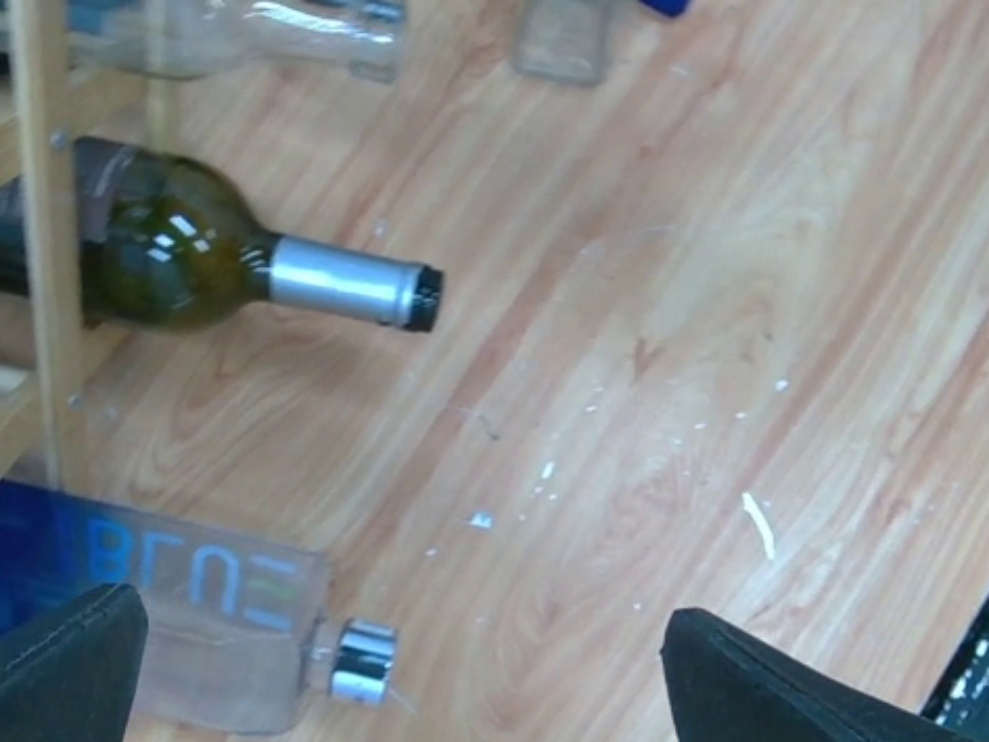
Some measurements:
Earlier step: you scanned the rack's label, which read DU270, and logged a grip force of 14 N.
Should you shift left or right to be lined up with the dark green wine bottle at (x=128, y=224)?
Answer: Left.
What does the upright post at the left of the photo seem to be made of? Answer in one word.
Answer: Wood
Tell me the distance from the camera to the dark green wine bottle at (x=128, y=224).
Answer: 0.353 m.
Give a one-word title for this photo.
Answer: Bottles
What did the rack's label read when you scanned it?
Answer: The rack's label read DU270.
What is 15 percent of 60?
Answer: It is 9.
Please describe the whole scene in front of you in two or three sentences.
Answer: Several bottles lie on their sides at the left, in or beside a pale rack, with their necks pointing to the right. Below them is a surface with a wood-grain pattern, dotted with small white scraps. The dark tips of your gripper show at the bottom of the view.
